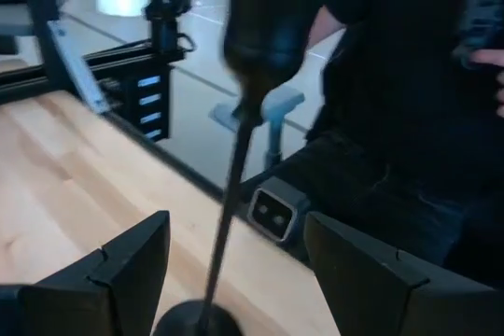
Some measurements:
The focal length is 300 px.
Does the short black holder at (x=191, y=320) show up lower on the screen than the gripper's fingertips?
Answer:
Yes
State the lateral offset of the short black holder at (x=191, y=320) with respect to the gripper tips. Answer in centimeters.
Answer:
Left 2.7 cm
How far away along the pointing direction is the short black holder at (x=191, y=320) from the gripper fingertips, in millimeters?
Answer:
91 mm
